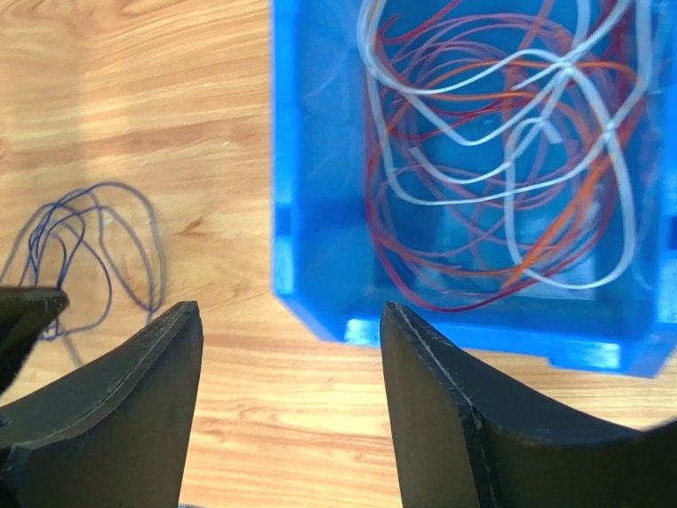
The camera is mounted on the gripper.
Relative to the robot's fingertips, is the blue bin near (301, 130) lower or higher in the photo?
Higher
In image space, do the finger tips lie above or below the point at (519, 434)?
Above
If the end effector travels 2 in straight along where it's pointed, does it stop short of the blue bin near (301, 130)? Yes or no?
Yes
